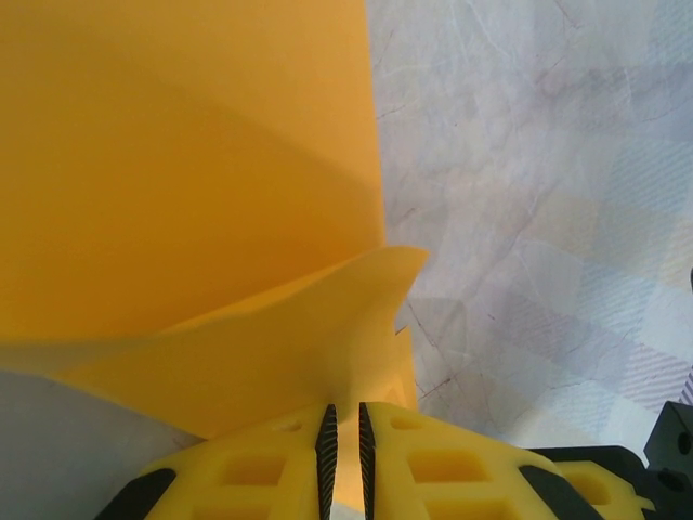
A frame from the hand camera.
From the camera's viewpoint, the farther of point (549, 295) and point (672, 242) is point (672, 242).
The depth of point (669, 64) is 157 mm.
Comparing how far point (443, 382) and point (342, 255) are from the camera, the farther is point (443, 382).
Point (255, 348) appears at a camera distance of 74 mm.
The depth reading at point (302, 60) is 64 mm.
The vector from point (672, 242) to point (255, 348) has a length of 269 mm.
